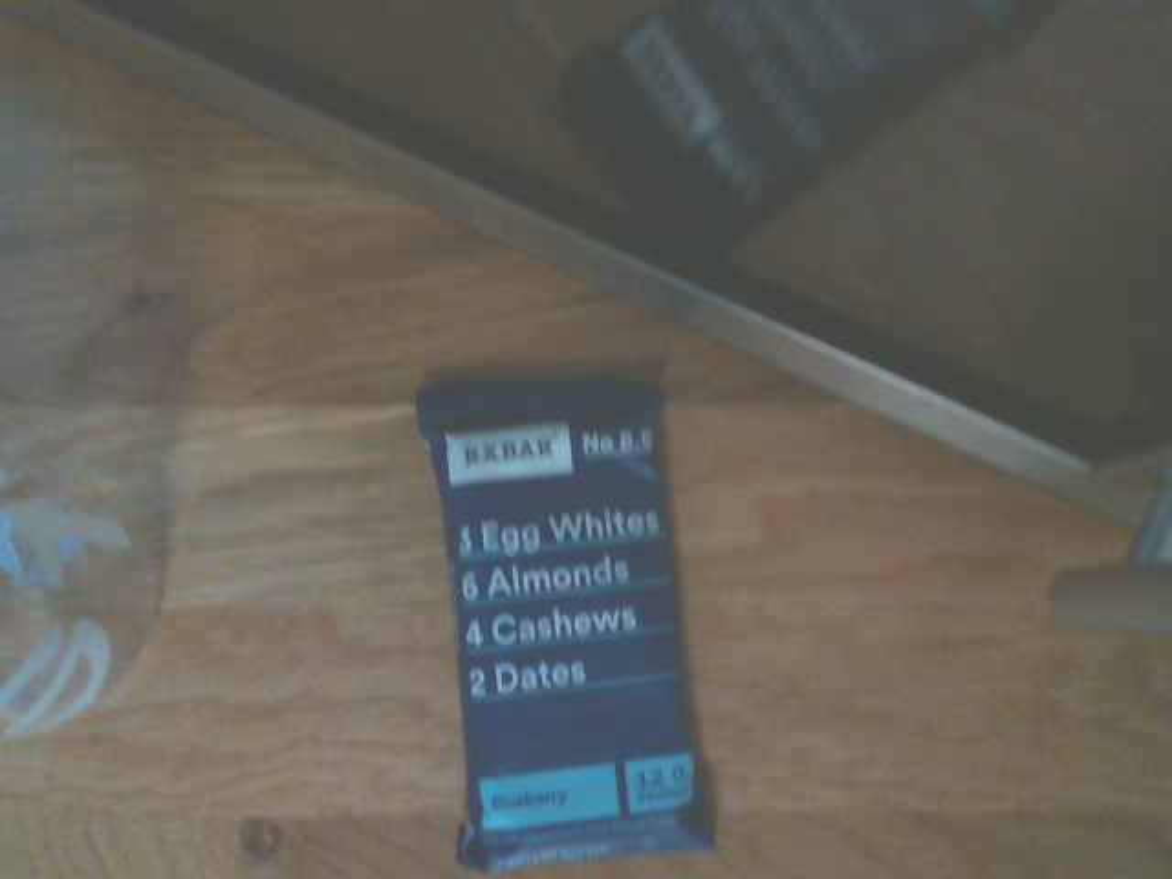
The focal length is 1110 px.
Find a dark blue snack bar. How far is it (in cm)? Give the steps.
Pixel: (579, 755)
Edges: (457, 629), (676, 607)
Size in pixels = sqrt((676 - 457)**2 + (629 - 607)**2) = 220 px
True size ~ 5.4 cm
Distance from the camera = focal length * true size / size in pixels = 1110 * 5.4 / 220 = 27.2 cm
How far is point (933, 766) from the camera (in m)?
0.28
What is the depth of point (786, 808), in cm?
27.4
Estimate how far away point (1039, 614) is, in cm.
28.1
